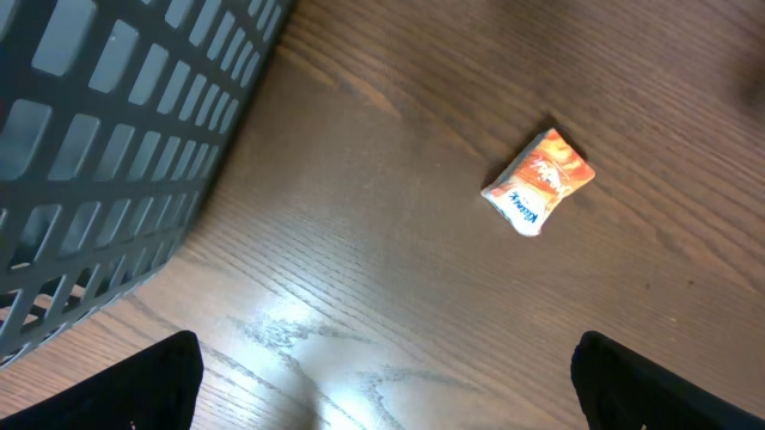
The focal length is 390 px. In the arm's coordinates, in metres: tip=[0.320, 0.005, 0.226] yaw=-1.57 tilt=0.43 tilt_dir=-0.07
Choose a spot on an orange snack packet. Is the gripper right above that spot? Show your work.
Orange snack packet: at (548, 172)
Where the gripper would land: (374, 247)
Offset right in the picture ~ 0.133 m
Offset up in the picture ~ 0.062 m
Picture right, in the arm's axes = (cos(yaw), sin(yaw)) = (cos(-1.57), sin(-1.57)) = (0.001, -1.000)
Picture up, in the arm's axes = (-sin(yaw), cos(yaw)) = (1.000, 0.001)
Move = offset right * picture right + offset up * picture up = 0.133 * (0.001, -1.000) + 0.062 * (1.000, 0.001) = (0.062, -0.133) m
Target = tip + move = (0.320, 0.005) + (0.062, -0.133) = (0.382, -0.128) m
Length of the move = sqrt(0.062**2 + (-0.133)**2) = 0.147 m
Lined up (within 0.02 m)? 0.147 >= 0.02, so no
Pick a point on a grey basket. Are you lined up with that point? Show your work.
Grey basket: at (128, 72)
Where the gripper would land: (374, 247)
Offset right in the picture ~ -0.096 m
Offset up in the picture ~ 0.087 m
Picture right, in the arm's axes = (cos(yaw), sin(yaw)) = (cos(-1.57), sin(-1.57)) = (0.001, -1.000)
Picture up, in the arm's axes = (-sin(yaw), cos(yaw)) = (1.000, 0.001)
Move = offset right * picture right + offset up * picture up = -0.096 * (0.001, -1.000) + 0.087 * (1.000, 0.001) = (0.087, 0.096) m
Target = tip + move = (0.320, 0.005) + (0.087, 0.096) = (0.407, 0.101) m
Length of the move = sqrt(0.087**2 + 0.096**2) = 0.130 m
Lined up (within 0.02 m)? 0.130 >= 0.02, so no
